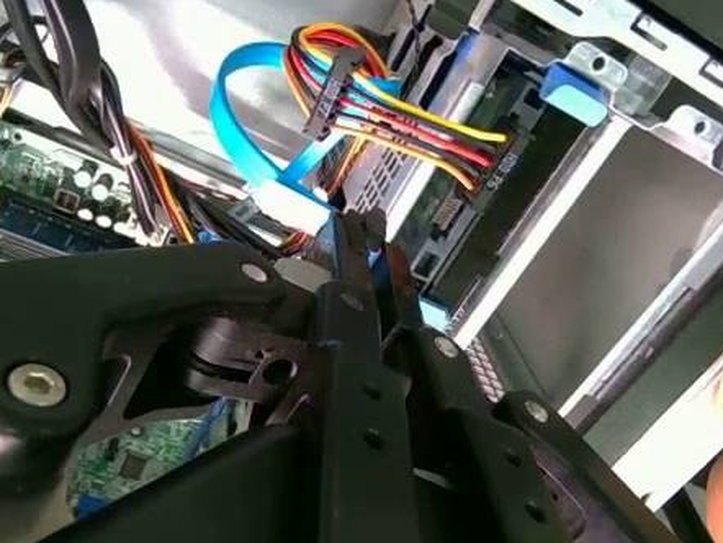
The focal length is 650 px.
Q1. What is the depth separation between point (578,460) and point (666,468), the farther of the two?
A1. Around 37.8cm, I think.

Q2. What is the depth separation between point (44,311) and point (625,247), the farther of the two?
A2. Around 17.2cm, I think.

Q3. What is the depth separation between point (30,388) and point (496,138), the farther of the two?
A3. Around 10.8cm, I think.

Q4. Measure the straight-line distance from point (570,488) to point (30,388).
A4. ~8.5cm

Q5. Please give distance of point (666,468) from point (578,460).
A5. Around 43.8cm.

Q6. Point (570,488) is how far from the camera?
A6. Roughly 10.8cm.

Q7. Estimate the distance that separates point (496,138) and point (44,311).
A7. approx 12.8cm

